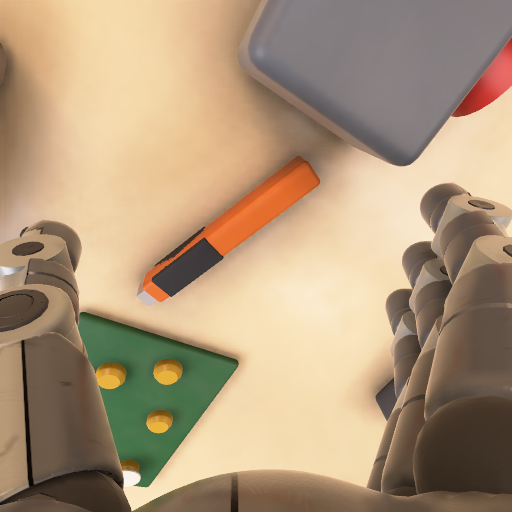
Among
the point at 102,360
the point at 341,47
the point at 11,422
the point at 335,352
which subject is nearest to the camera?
the point at 11,422

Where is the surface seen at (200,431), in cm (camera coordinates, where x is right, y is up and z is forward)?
(-5.5, -17.3, 31.1)

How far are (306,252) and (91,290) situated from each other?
0.153m

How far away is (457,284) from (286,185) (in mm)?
115

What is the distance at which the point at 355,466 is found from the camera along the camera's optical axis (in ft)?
1.267

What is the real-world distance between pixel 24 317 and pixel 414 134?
0.511 ft

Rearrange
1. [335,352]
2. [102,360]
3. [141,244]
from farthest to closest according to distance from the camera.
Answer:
[335,352] → [102,360] → [141,244]

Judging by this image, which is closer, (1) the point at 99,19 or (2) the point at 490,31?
(2) the point at 490,31

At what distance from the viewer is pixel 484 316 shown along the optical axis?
0.063 metres

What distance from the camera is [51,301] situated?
0.096 m

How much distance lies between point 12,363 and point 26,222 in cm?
14.6

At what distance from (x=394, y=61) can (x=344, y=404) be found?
305 millimetres

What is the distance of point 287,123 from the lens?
0.597 feet

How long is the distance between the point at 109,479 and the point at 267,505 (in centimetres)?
5.3

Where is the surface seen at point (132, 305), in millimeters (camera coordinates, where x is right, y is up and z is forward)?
(-90, -36, 228)

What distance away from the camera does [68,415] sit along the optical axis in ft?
0.224

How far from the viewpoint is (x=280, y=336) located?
0.263 m

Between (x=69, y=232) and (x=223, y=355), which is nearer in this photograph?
(x=69, y=232)

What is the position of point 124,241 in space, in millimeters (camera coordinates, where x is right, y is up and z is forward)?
(-85, 9, 204)

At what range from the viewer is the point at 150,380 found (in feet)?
0.842

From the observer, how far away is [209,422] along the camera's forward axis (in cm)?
30.6

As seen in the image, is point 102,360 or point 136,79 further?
point 102,360

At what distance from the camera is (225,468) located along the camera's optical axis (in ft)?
1.146
